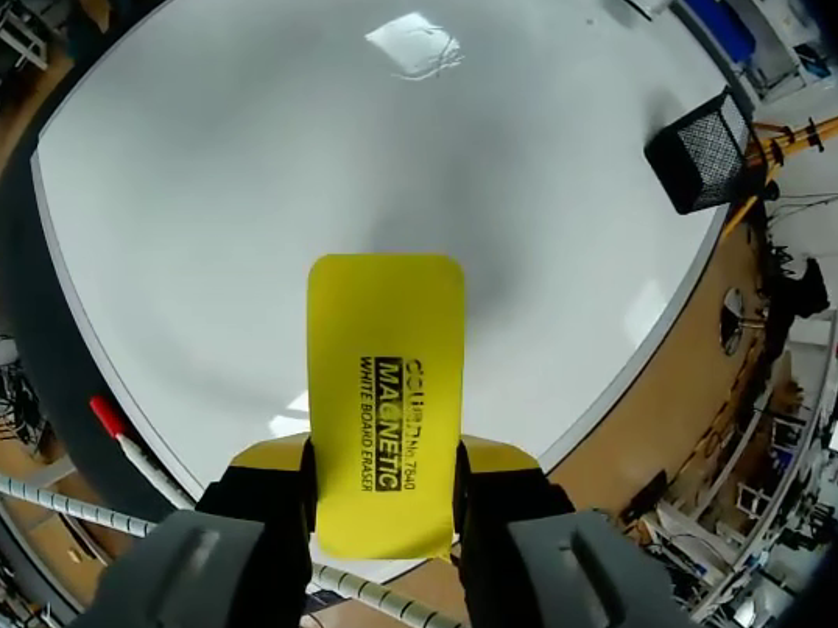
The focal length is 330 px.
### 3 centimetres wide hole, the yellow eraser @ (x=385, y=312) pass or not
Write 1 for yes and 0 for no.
0

